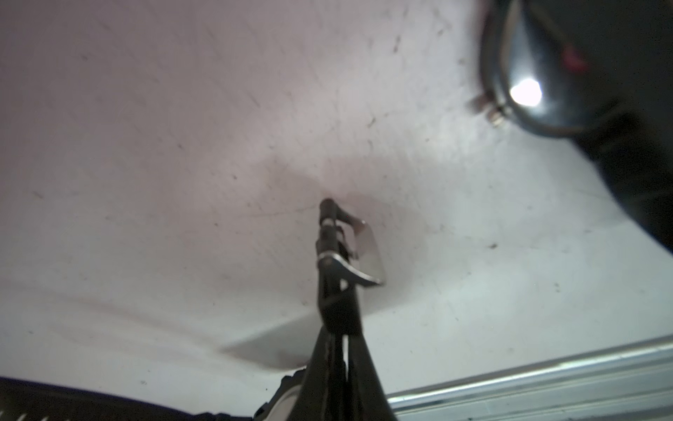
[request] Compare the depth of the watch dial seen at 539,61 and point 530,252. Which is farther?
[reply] Point 530,252
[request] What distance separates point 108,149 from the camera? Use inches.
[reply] Approx. 2.7 in
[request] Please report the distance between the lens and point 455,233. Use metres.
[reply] Approx. 0.076 m
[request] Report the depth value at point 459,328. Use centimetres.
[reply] Approx. 10.1 cm
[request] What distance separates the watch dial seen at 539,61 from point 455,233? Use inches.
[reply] Approx. 1.8 in
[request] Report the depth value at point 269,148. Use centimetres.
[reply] Approx. 6.5 cm
